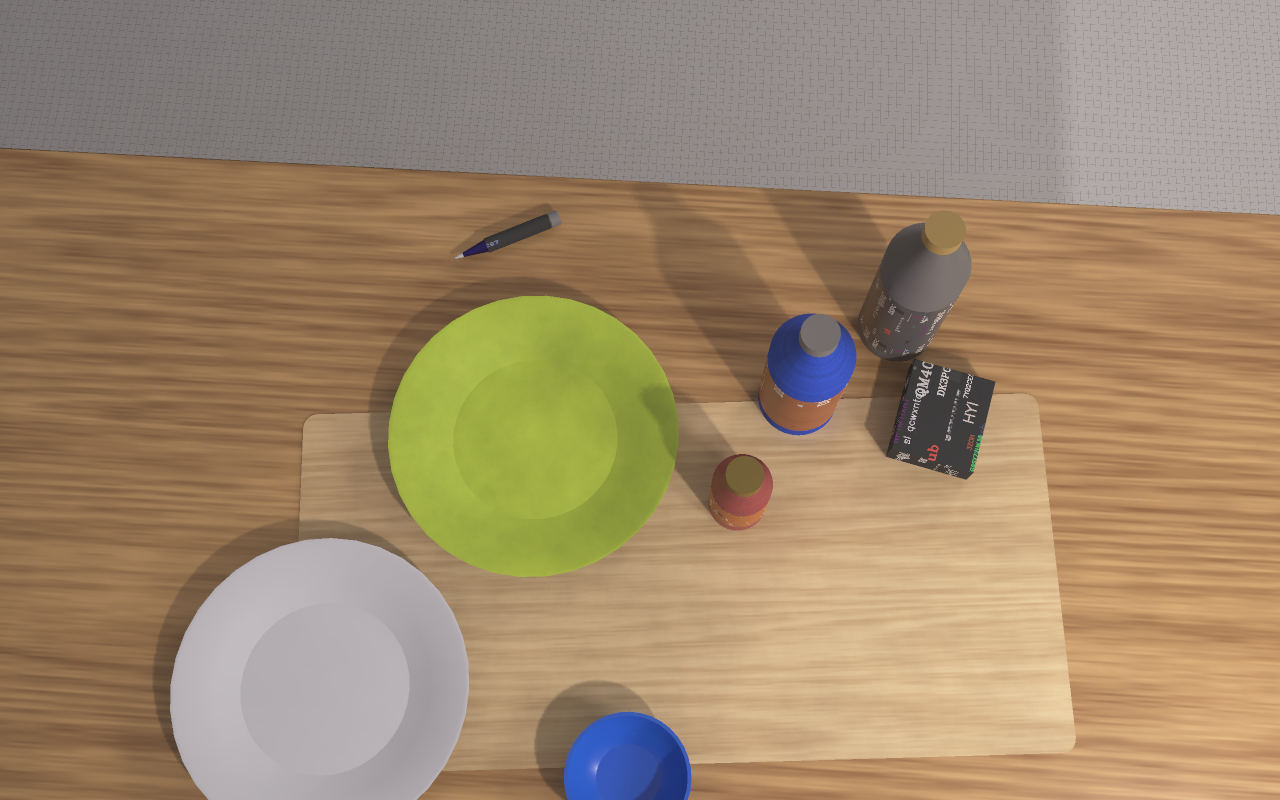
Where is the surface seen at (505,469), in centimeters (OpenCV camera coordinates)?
(-11.5, 5.9, 116.4)

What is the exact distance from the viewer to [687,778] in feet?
3.494

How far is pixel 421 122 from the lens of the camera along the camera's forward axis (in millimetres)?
2221

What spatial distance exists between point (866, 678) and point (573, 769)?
24.9cm

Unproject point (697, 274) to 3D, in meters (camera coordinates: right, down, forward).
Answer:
(0.051, -0.112, 1.217)

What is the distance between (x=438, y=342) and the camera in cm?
117.6

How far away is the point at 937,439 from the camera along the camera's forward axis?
114.2 cm

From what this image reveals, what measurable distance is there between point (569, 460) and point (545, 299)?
14.2 centimetres

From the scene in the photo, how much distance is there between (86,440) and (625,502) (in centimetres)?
47.0

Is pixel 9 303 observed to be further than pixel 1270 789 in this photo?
Yes

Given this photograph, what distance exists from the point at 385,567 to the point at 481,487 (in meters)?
0.104

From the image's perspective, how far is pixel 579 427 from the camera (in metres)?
1.173

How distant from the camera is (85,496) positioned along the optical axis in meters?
1.166

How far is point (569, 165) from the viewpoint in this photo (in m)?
2.198

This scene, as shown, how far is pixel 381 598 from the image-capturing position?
1129 millimetres

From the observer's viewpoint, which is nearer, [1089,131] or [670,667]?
[670,667]
